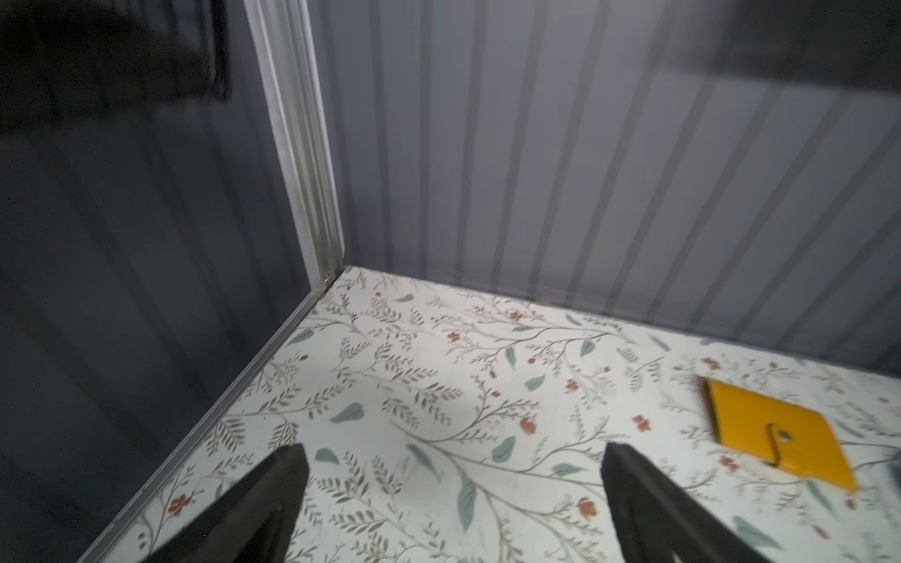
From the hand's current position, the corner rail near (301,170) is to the left.
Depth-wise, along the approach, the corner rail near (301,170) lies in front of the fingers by 14.5 inches.
